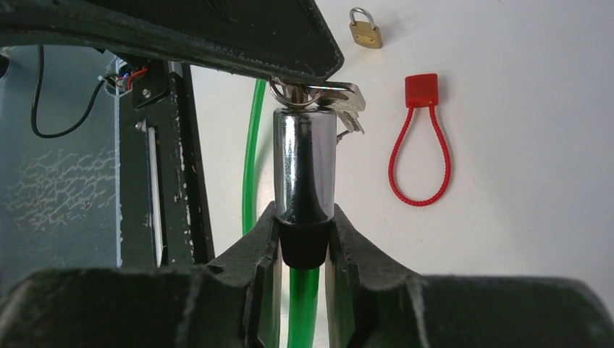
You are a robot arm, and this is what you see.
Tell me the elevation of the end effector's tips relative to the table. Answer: 190 mm
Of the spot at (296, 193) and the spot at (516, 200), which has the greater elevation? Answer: the spot at (296, 193)
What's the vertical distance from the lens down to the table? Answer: 327 mm
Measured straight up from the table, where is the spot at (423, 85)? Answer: 17 mm
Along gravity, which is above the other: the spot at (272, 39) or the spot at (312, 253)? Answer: the spot at (272, 39)
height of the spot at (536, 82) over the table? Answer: 0 mm
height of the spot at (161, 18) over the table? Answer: 286 mm
